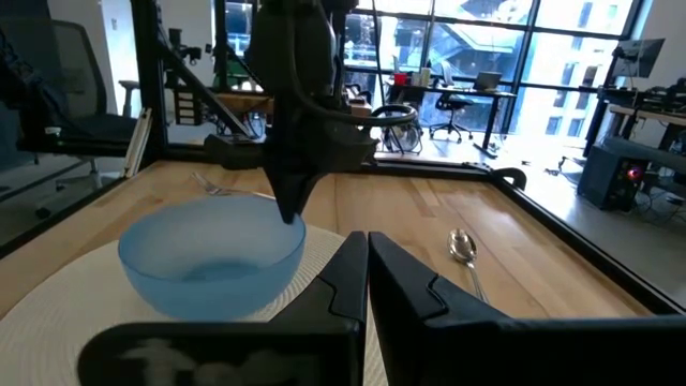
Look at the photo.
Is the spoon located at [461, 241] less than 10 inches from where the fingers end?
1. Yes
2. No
2.
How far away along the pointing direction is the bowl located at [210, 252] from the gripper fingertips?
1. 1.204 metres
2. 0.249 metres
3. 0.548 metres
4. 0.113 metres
2.
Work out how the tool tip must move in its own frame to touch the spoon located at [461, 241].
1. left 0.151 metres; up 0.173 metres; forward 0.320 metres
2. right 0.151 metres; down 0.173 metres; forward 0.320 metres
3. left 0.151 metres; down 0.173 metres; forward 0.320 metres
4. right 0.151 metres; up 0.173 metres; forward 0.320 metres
2.
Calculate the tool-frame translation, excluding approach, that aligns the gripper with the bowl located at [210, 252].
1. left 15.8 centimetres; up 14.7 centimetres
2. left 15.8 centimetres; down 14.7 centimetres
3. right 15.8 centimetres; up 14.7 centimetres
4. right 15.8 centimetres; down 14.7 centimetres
2.
